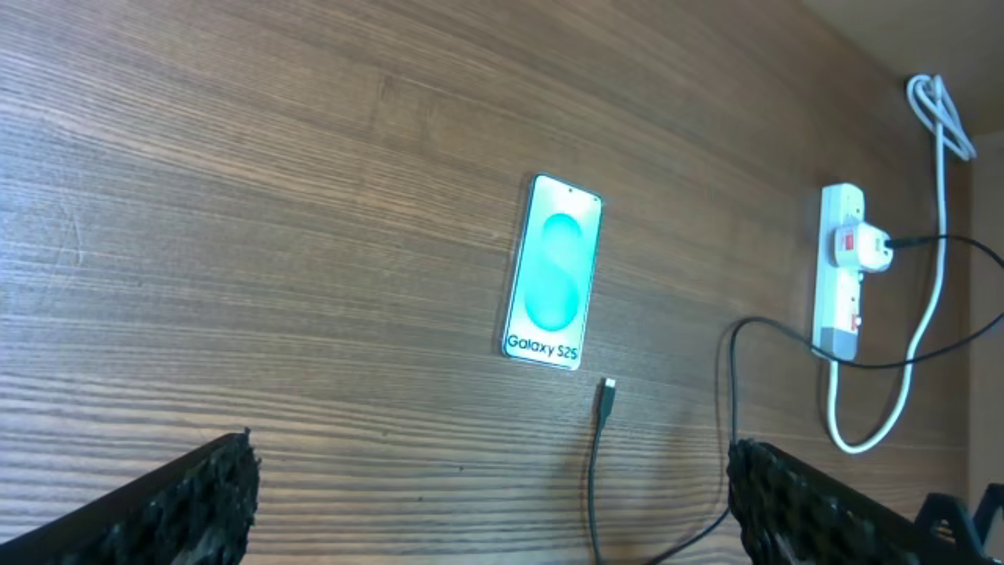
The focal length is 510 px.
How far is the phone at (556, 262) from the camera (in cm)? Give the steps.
Physical size ≈ 14.3 cm
Endpoints: (540, 361), (569, 184)
Size in the image = √((569 - 540)² + (361 - 184)²) = 179 px
Distance = focal length × physical size / size in the image = 510 × 14.3 / 179 = 40.7 cm
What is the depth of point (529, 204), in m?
0.398
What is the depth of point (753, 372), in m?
0.528
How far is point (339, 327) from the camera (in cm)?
32.7
